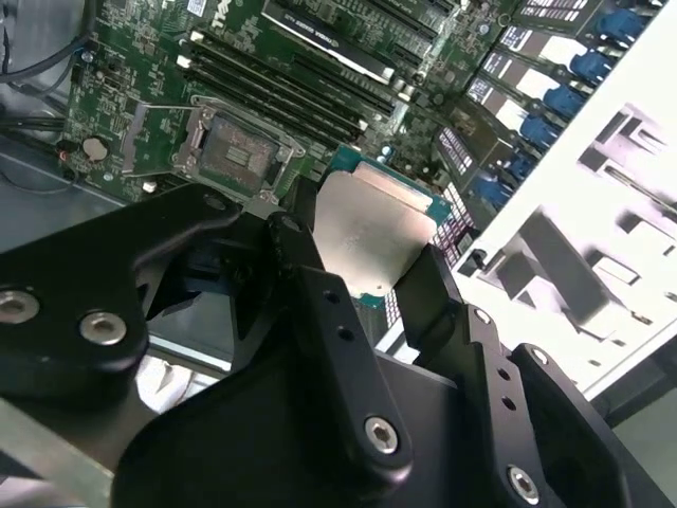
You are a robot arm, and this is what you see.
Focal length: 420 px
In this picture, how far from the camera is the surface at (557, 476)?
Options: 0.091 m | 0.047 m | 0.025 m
0.091 m
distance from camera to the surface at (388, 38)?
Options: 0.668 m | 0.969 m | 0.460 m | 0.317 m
0.317 m
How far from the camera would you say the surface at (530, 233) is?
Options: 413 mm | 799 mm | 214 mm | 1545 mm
413 mm
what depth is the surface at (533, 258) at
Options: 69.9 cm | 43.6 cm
43.6 cm
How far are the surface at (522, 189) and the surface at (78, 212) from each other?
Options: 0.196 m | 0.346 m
0.346 m
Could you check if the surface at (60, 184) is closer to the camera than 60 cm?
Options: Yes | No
Yes
